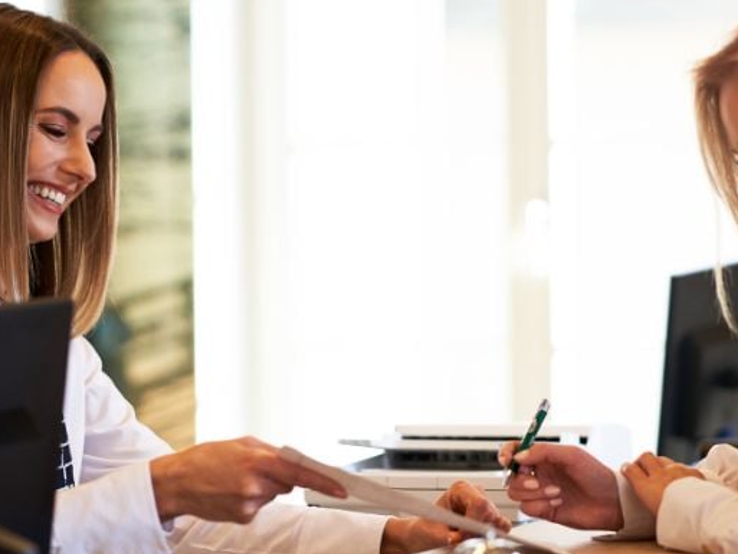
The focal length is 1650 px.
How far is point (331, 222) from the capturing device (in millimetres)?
5574

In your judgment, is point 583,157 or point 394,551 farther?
point 583,157

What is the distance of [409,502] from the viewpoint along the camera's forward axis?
1713mm

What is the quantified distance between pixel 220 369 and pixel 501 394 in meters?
0.98

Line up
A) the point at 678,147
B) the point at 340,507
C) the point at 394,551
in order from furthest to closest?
the point at 678,147
the point at 340,507
the point at 394,551

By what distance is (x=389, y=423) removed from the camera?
5.47m

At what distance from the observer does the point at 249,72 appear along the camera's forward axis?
5.65m

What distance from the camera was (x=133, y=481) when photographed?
1976 millimetres

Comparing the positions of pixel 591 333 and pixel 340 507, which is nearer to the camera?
pixel 340 507

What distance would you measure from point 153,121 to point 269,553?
10.5ft

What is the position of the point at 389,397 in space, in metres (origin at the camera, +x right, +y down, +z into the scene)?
(0.07, 0.40, 5.49)

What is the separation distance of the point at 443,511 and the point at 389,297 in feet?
12.3

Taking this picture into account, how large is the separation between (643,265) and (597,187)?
0.92 feet

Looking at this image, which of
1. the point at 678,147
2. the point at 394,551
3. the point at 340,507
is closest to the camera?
the point at 394,551

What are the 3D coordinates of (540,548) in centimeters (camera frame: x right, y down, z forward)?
(19, 30, 183)

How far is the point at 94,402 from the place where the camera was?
245 centimetres

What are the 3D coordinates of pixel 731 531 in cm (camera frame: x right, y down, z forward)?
(38, 26, 173)

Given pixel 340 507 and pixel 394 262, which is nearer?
pixel 340 507

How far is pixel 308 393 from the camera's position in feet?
18.5

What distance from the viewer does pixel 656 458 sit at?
2.01 metres

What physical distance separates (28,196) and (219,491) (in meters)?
0.66

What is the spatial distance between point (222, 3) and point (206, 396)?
1.32 metres

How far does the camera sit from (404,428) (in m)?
3.04
